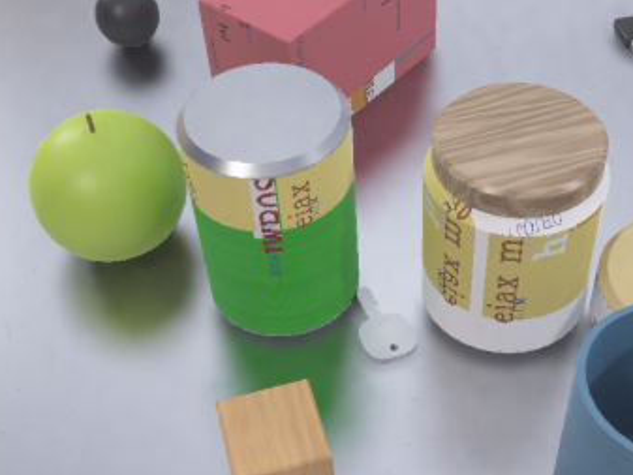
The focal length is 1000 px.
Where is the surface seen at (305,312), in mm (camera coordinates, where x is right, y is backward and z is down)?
(-5, -465, 35)

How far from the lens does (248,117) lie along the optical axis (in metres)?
0.422

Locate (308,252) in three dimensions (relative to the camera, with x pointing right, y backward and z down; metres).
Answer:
(-0.003, -0.438, 0.007)

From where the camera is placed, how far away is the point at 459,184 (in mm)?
402

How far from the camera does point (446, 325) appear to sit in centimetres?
46.4

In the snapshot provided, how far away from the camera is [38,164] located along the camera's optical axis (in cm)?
48.6

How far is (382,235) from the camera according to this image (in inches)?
20.54

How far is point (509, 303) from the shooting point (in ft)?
1.415

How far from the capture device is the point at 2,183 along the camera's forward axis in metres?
0.569

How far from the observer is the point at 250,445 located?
1.289 feet

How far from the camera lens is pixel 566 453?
368 mm

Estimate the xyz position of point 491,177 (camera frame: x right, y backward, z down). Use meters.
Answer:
(0.070, -0.397, -0.024)
